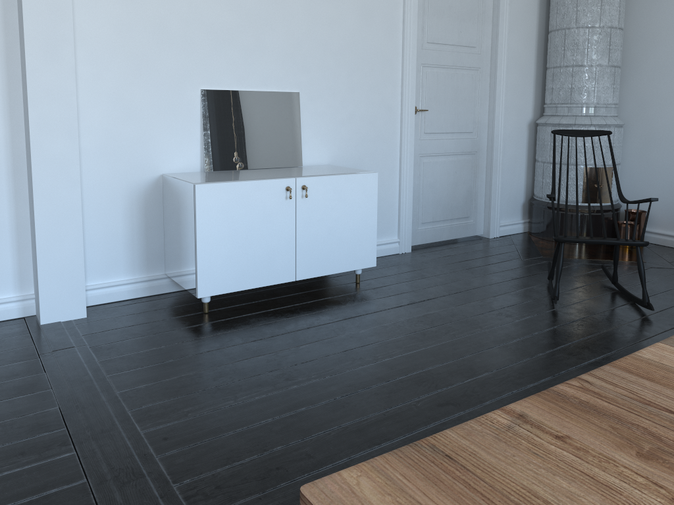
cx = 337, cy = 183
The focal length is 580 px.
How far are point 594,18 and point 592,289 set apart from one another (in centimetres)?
235

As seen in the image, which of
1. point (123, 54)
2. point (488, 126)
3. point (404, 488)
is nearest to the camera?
point (404, 488)

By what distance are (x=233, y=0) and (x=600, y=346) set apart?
283 cm

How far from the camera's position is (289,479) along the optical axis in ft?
5.83

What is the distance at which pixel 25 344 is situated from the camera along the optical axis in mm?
2760

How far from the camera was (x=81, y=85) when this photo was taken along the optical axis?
3166 mm

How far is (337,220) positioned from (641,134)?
10.2 feet

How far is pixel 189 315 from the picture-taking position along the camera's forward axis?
10.4ft

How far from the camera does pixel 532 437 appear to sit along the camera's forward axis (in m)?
0.74

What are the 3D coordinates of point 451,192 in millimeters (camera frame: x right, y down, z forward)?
(970, 75, 4925)

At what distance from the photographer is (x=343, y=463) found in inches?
73.0

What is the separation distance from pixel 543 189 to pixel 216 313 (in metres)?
3.22

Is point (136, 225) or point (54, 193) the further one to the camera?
point (136, 225)

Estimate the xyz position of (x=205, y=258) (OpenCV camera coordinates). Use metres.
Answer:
(-0.70, 0.40, 3.08)

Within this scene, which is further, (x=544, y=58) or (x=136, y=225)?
(x=544, y=58)

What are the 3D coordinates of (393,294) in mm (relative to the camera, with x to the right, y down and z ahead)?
(349, 683, 3549)

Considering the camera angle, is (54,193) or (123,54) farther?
(123,54)

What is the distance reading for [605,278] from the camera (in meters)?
3.95

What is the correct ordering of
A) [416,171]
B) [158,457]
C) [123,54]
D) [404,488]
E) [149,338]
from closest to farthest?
[404,488]
[158,457]
[149,338]
[123,54]
[416,171]

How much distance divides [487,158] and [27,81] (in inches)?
144

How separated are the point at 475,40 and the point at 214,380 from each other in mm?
3611

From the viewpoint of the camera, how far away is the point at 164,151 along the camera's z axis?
11.4 feet

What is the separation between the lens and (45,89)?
9.48 feet
